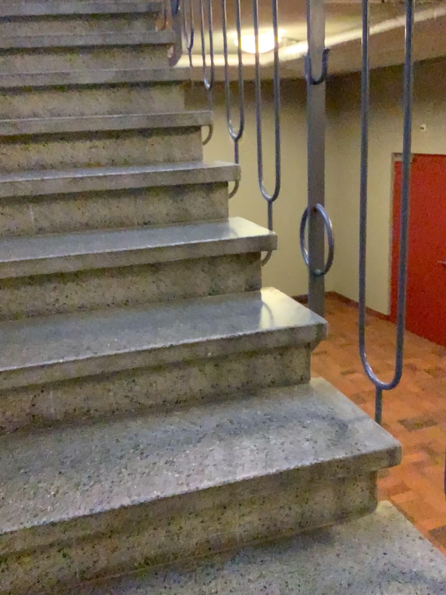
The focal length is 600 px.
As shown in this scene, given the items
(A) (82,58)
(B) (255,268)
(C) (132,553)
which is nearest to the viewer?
(C) (132,553)

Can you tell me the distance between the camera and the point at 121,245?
165cm

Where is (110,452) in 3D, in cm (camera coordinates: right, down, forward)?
(-23, 31, 121)

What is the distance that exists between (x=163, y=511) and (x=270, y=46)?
1.23 metres

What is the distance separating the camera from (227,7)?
1897mm

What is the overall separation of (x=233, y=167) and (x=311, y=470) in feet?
3.53

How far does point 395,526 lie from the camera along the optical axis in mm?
1219

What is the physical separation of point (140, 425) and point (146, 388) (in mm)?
83

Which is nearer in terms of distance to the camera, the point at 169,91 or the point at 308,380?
the point at 308,380

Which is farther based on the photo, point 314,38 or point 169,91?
point 169,91

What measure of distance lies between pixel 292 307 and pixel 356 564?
633 millimetres

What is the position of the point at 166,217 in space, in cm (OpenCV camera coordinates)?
(-18, -25, 187)

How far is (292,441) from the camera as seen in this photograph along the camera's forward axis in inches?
48.3

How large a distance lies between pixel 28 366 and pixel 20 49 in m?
1.76

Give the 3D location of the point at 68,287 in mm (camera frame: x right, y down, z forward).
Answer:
(-405, -25, 1555)

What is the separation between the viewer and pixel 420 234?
3.69 ft

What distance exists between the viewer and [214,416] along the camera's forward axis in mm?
1360

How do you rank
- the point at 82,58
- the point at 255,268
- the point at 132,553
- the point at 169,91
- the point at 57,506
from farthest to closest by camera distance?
the point at 82,58, the point at 169,91, the point at 255,268, the point at 132,553, the point at 57,506

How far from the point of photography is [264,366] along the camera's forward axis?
1433 mm

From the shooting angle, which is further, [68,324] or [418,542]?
[68,324]

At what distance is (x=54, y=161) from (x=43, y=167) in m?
0.04

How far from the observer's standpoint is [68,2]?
2.82m

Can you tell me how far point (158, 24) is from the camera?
277 cm
